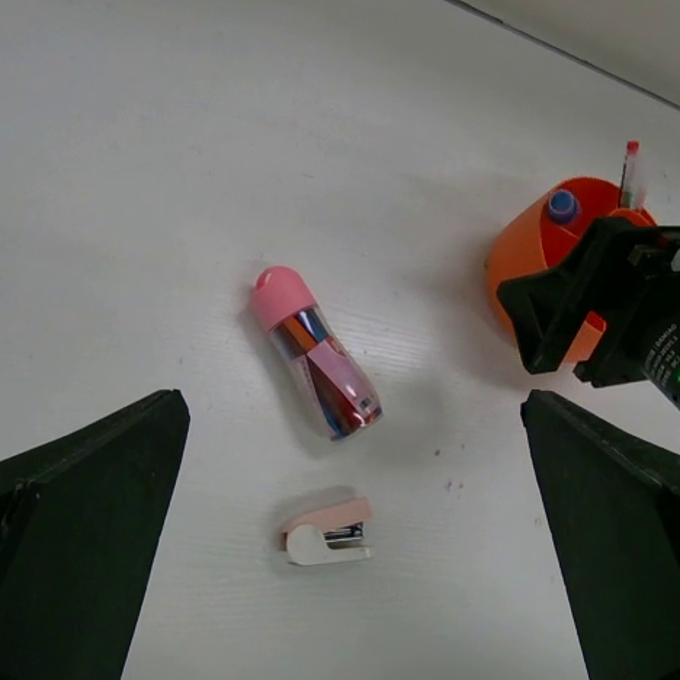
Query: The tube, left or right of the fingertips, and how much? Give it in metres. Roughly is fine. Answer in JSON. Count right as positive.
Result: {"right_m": -0.03}
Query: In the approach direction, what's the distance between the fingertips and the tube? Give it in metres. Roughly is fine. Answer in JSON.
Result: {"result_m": 0.16}
